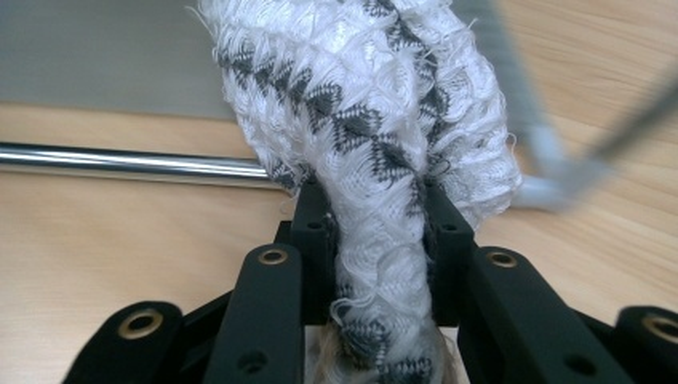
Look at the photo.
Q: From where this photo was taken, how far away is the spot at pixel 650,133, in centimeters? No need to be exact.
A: 16
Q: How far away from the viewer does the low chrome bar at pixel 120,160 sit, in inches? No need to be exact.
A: 5
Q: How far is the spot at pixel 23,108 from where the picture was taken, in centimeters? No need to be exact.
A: 13
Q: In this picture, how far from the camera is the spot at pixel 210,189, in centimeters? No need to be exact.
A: 12
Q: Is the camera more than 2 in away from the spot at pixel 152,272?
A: Yes
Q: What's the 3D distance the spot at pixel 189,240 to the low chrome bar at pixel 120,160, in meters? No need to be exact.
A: 0.04
